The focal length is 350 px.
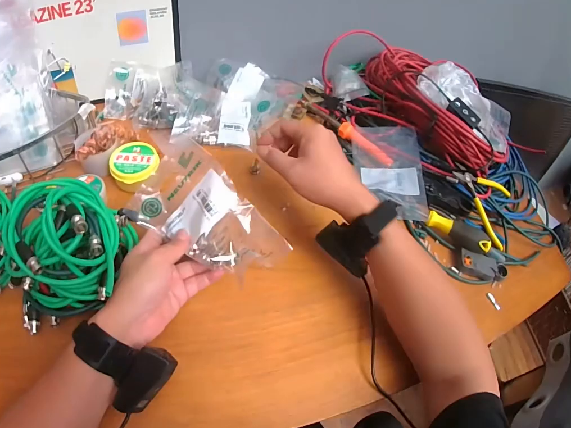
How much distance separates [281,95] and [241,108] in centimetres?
8.5

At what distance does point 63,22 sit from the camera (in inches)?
16.38

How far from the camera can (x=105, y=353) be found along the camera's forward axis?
25.0 cm

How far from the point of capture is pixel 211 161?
0.364 meters

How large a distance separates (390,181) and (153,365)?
0.424 meters

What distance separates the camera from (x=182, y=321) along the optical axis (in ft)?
1.193

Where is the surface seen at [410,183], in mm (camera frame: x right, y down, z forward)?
(202, -44, 522)

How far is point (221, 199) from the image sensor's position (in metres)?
0.358

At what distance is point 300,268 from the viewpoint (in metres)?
0.433

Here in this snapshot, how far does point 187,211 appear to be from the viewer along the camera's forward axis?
37.0cm

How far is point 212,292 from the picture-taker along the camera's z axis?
1.287 feet

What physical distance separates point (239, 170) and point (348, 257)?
8.66 inches

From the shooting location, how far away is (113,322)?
0.266 meters

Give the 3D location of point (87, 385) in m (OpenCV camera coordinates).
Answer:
(-0.162, 0.155, 0.236)

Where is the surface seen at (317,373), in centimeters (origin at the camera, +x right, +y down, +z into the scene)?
(4.4, 17.5, 35.4)

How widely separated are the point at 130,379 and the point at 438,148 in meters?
0.550

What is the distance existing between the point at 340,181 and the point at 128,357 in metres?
0.271
